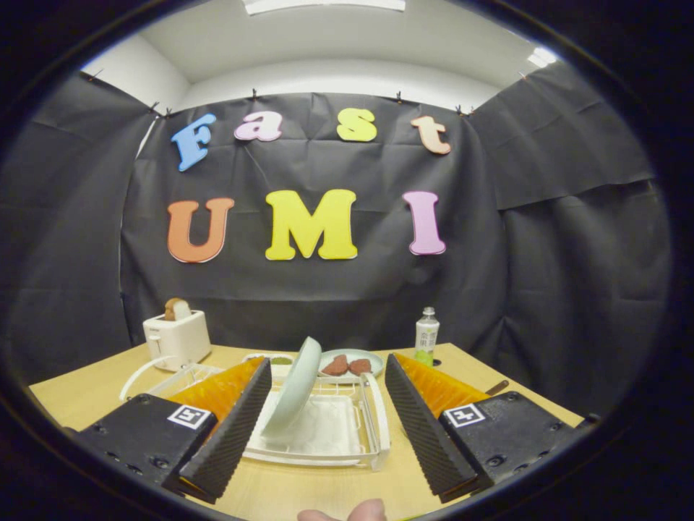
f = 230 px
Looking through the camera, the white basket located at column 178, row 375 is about 314 mm away.
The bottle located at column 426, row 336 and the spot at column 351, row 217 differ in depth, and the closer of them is the bottle located at column 426, row 336.
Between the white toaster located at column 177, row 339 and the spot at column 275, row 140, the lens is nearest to the white toaster located at column 177, row 339.
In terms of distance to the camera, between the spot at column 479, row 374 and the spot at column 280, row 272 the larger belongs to the spot at column 280, row 272.
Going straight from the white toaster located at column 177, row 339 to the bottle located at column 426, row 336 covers 619 mm.
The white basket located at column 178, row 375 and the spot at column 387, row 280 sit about 769 mm from each other.
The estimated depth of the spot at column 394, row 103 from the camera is 981 mm.
